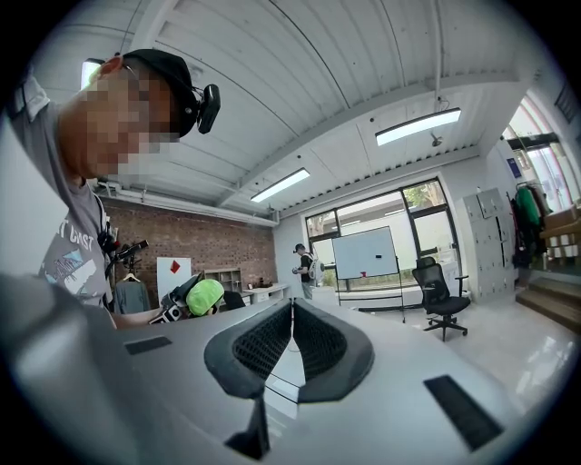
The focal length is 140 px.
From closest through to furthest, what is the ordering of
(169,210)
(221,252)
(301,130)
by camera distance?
(301,130)
(169,210)
(221,252)

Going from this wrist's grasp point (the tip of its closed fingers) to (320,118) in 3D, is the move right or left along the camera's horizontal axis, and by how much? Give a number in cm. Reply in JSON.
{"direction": "right", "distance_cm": 36.8}

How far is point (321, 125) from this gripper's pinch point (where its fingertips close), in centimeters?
188.2

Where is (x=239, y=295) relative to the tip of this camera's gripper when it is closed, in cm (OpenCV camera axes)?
(-73.9, 86.1, 171.4)

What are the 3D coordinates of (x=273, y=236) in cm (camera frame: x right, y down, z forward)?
(-55.7, 12.6, 449.0)

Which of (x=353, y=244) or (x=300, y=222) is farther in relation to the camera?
(x=300, y=222)

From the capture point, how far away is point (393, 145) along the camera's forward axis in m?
1.714

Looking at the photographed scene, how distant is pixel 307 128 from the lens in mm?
1469

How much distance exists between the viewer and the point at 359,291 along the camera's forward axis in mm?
2997

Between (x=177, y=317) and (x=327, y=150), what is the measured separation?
235.5cm

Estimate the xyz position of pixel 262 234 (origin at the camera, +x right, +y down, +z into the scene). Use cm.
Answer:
(-84.7, 6.0, 412.3)

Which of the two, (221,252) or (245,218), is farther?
(245,218)

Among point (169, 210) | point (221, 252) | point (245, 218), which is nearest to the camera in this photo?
point (169, 210)

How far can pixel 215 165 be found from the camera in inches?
74.26

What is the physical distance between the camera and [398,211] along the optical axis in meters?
2.614

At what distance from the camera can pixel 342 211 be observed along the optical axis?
3.467m

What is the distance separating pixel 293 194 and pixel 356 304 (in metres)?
2.958

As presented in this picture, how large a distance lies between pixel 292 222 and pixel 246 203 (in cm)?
145.1

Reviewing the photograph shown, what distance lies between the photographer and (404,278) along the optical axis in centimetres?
240.9

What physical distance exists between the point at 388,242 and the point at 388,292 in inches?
43.60

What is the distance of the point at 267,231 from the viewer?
4.310 metres

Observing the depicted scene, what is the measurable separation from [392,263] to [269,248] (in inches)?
128.71

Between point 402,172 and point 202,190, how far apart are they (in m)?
4.157

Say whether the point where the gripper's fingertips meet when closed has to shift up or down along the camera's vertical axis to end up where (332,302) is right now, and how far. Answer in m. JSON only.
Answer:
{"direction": "down", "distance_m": 0.291}

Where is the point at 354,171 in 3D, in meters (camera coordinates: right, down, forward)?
(1.288, -1.242, 2.475)

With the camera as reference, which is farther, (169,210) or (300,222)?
(300,222)

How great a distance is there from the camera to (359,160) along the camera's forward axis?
6.968 ft
